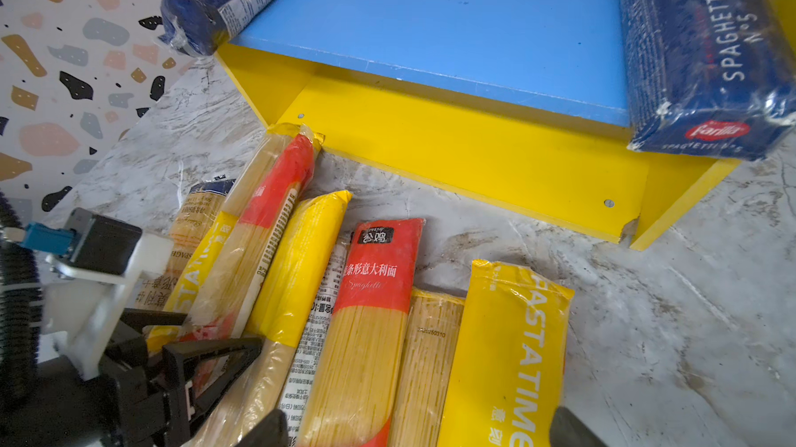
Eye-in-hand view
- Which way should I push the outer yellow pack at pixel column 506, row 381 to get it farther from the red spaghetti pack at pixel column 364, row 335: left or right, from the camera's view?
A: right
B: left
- A
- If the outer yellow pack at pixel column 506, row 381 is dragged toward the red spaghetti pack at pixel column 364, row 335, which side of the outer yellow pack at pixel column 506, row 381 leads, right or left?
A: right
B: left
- B
